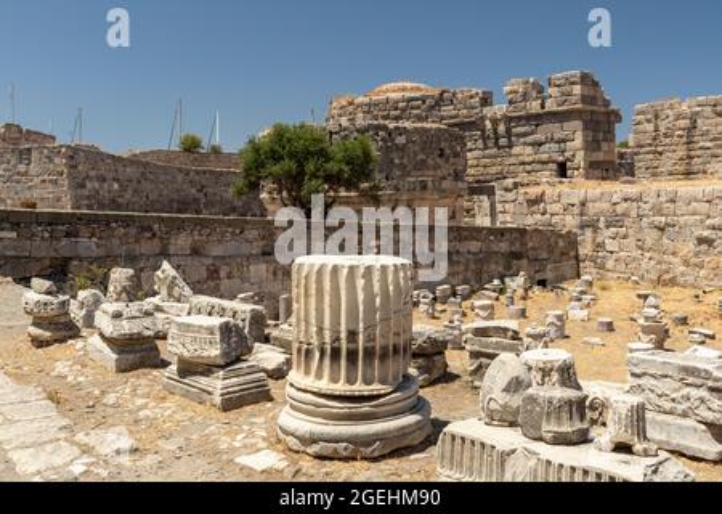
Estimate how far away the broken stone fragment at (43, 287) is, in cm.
836.7
